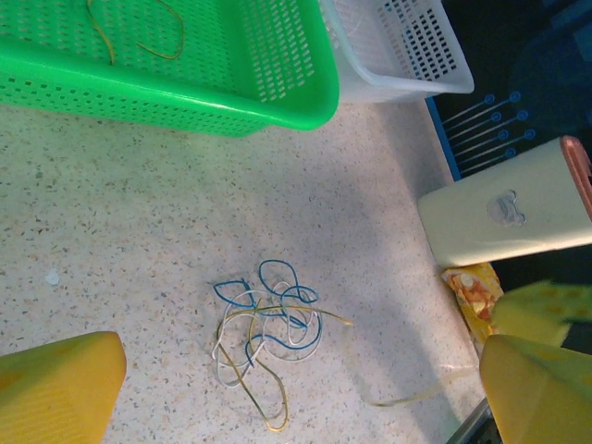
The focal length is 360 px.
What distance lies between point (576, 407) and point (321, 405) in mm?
305

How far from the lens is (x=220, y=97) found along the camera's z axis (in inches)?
9.24

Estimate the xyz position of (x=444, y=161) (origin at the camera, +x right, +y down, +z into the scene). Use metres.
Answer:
(0.278, -0.113, 0.672)

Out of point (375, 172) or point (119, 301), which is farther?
point (375, 172)

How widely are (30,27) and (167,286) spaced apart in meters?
0.214

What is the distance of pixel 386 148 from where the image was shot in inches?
21.58

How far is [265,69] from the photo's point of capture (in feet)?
1.224

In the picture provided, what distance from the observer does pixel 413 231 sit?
1.728 ft

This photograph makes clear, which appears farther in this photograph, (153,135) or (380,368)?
(380,368)

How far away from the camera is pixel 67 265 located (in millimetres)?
237

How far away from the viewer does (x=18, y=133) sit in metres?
0.241

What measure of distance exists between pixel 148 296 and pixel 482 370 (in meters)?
0.233

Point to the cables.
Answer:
[269,334]

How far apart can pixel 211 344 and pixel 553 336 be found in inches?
8.91

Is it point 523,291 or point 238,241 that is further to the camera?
point 238,241

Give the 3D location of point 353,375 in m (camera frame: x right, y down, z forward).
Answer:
(0.060, 0.158, 0.370)

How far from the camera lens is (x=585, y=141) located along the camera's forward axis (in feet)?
1.897

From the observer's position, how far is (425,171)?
1.999 ft
